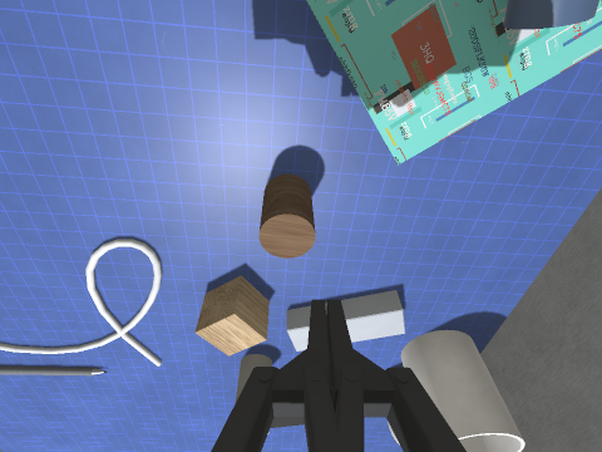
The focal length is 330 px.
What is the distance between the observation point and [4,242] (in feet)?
0.864

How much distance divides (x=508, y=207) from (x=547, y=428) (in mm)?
599

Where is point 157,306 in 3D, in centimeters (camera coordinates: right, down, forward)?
(-13.9, 7.8, 31.5)

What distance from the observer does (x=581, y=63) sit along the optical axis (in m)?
0.195

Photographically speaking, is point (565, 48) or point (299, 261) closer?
point (565, 48)

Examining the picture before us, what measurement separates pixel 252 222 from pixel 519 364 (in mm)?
710

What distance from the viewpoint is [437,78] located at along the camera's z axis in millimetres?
175

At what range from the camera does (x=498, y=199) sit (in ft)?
0.823

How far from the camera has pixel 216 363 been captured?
37.6 cm

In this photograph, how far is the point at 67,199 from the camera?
9.47 inches

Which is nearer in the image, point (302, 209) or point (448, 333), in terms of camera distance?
point (302, 209)

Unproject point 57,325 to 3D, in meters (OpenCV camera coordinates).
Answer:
(-0.246, 0.101, 0.328)

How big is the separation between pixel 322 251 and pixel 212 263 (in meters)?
0.096

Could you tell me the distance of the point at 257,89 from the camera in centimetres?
19.9

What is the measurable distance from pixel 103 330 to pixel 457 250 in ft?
1.153

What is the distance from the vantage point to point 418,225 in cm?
26.4

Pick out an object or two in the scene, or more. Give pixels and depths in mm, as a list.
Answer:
- block (233, 317): 260 mm
- pen (40, 371): 364 mm
- mug (462, 391): 298 mm
- cylinder (287, 217): 195 mm

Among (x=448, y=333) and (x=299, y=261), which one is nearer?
(x=299, y=261)
